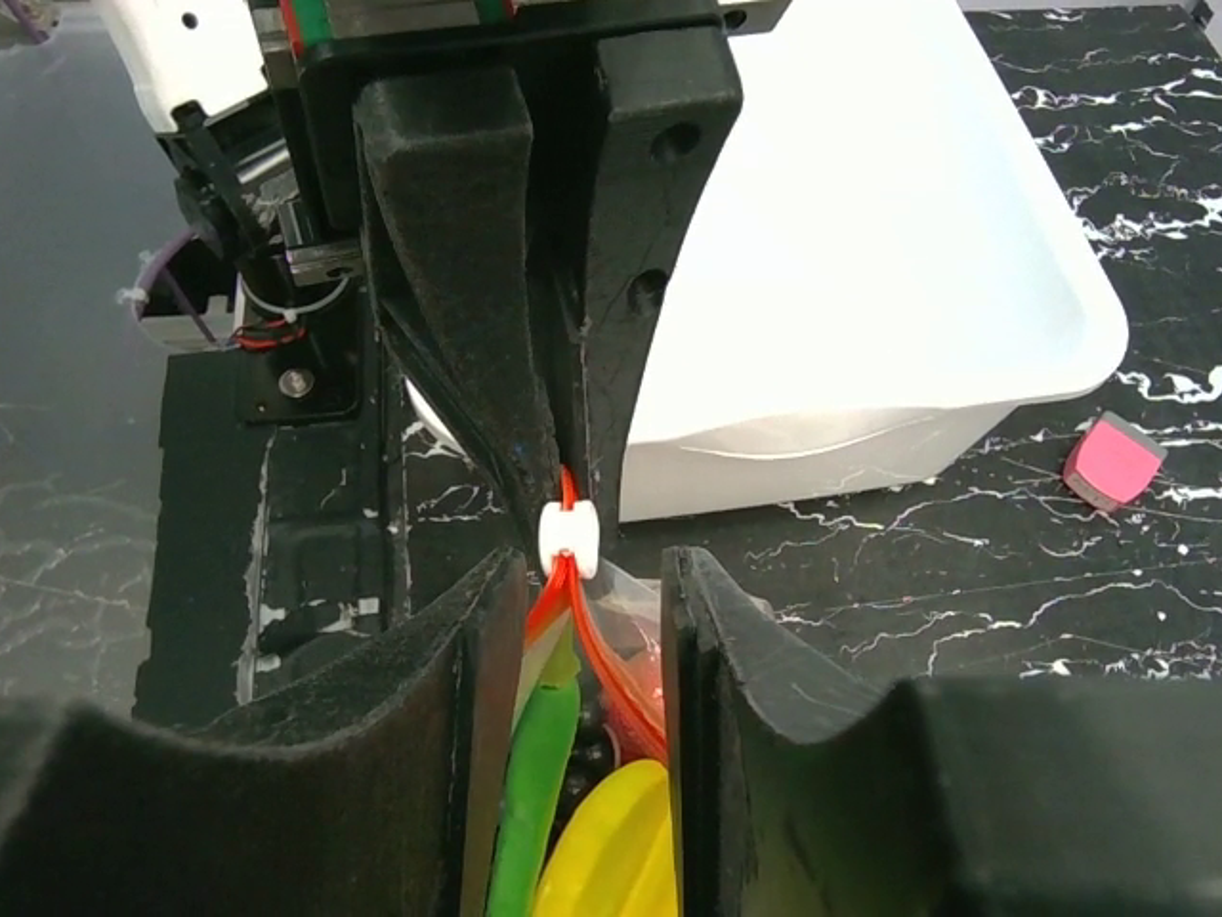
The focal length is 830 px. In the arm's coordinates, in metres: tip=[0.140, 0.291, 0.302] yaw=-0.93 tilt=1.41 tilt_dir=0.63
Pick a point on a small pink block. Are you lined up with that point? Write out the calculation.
Small pink block: at (1116, 459)
Going straight down, the gripper lands at: (571, 807)
Offset right in the picture: about 0.313 m
Offset up in the picture: about 0.184 m
Picture right, in the arm's axes = (cos(yaw), sin(yaw)) = (cos(-0.93), sin(-0.93)) = (0.598, -0.802)
Picture up, in the arm's axes = (-sin(yaw), cos(yaw)) = (0.802, 0.598)
Move = offset right * picture right + offset up * picture up = 0.313 * (0.598, -0.802) + 0.184 * (0.802, 0.598) = (0.335, -0.141) m
Target = tip + move = (0.140, 0.291) + (0.335, -0.141) = (0.475, 0.150) m
Length of the move = sqrt(0.335^2 + (-0.141)^2) = 0.363 m
Lined up (within 0.02 m)? 0.363 >= 0.02, so no
